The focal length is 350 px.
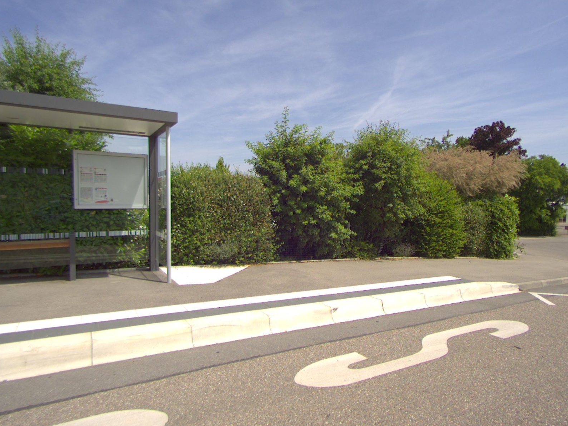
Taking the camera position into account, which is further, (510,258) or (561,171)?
(561,171)

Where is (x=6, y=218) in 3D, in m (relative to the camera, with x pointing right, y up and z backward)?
(-4.51, -0.09, -5.61)

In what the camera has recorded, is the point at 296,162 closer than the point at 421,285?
No

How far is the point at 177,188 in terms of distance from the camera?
24.2 feet

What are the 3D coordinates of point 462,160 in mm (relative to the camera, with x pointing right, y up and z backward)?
(6921, 1946, -13760)

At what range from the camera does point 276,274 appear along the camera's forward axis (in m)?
6.77

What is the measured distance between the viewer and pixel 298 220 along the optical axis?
8619 mm

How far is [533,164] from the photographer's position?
39197mm

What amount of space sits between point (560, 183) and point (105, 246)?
48.5m

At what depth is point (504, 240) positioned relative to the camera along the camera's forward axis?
43.8ft

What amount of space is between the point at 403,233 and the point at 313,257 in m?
3.80

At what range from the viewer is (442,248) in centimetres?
1168

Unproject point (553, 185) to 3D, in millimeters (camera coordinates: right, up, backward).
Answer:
(31261, 3036, -41487)

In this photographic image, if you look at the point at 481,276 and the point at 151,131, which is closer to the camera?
the point at 151,131

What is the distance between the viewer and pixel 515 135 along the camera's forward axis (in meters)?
44.6

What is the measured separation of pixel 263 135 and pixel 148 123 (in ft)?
13.5

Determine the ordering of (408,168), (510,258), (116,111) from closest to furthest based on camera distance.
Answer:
(116,111) → (408,168) → (510,258)

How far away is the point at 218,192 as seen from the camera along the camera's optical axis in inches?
303

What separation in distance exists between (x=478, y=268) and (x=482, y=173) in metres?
6.06

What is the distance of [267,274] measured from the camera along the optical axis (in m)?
6.70

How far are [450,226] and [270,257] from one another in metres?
6.62

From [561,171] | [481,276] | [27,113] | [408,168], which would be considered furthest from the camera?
[561,171]

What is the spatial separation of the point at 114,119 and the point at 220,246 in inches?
124
